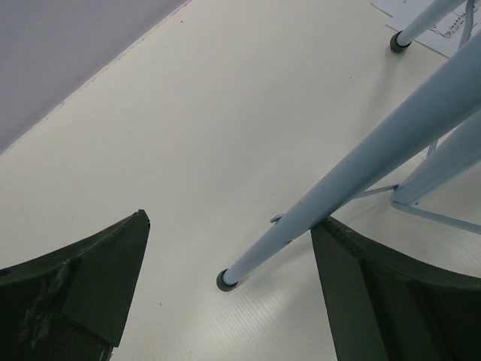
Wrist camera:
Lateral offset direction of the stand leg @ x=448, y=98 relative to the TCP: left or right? Right, judging by the image.
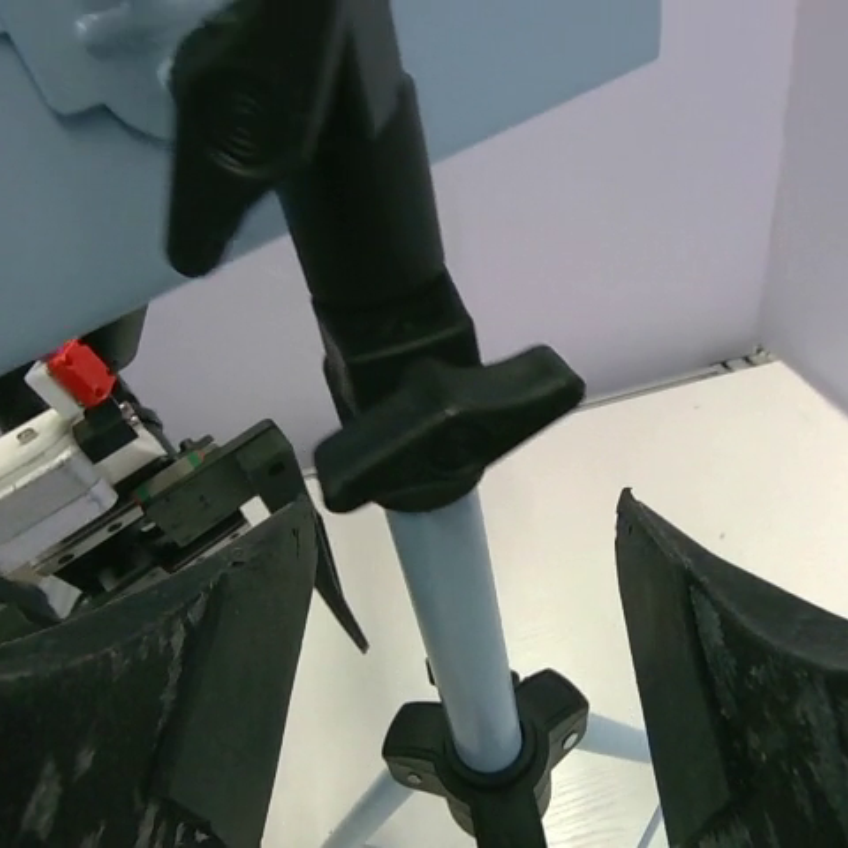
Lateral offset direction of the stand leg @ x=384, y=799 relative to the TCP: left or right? Left, judging by the image.
